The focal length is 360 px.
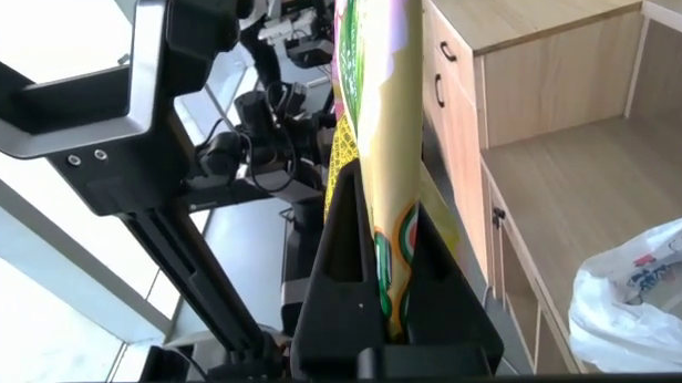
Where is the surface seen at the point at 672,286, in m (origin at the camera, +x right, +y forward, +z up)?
(0.507, 0.551, -0.145)

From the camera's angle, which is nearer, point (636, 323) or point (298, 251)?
point (636, 323)

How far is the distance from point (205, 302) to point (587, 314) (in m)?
0.474

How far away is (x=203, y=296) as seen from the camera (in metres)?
0.372

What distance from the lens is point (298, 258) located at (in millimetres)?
719

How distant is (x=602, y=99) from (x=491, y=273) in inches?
25.79

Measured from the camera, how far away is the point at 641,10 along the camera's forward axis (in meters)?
0.687

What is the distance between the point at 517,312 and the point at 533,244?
604 mm

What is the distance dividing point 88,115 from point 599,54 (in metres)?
0.892

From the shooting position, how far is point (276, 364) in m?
0.488

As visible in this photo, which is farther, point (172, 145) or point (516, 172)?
point (516, 172)

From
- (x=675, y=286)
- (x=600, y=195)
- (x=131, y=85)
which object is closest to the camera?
(x=131, y=85)

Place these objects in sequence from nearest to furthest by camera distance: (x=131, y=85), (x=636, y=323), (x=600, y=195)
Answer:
(x=131, y=85)
(x=636, y=323)
(x=600, y=195)

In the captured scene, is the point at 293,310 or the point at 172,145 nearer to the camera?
the point at 172,145

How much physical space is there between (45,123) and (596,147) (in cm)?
95.2

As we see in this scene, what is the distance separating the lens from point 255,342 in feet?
1.478

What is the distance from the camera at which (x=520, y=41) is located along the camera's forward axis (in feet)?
2.419

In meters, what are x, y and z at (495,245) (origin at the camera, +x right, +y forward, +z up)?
(0.483, 1.129, -0.167)

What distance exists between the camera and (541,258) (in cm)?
65.8

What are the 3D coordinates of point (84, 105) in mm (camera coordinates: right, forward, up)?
(-173, 240, 58)

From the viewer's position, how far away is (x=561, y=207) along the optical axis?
0.720m

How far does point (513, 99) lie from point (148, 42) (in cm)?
79.9

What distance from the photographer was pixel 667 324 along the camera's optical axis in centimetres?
40.9
